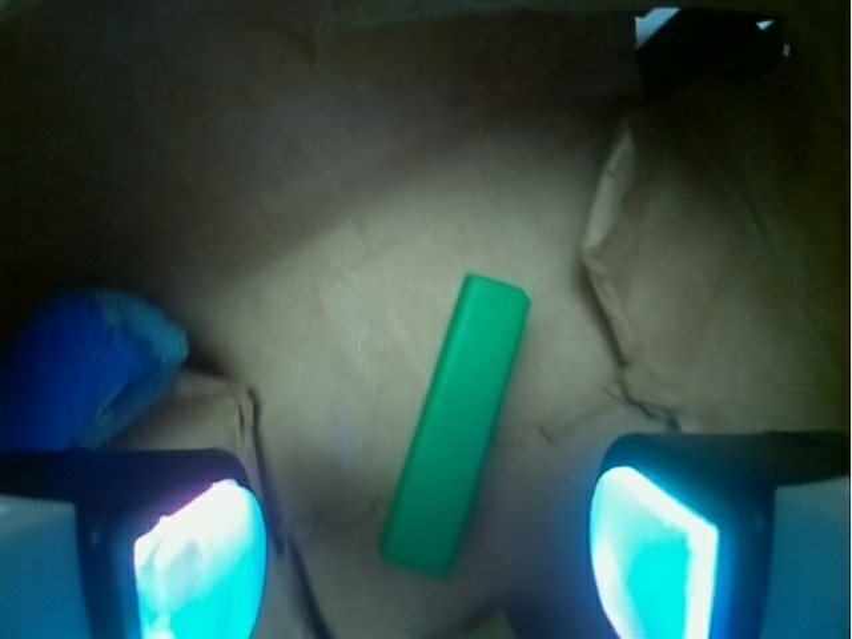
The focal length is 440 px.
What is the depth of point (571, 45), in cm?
10.7
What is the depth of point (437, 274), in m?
0.119
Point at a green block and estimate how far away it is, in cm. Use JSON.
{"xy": [458, 421], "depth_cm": 9.0}
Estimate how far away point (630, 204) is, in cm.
11.0
